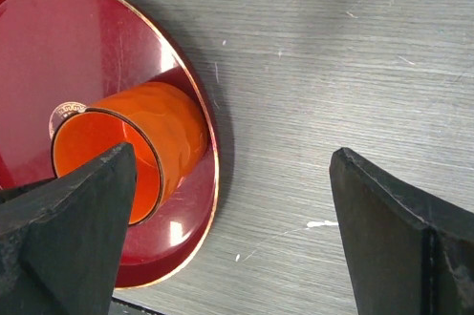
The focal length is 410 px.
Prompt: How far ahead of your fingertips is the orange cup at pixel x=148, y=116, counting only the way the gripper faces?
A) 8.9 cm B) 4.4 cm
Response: A)

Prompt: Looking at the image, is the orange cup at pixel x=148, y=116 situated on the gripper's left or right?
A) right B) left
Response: B)

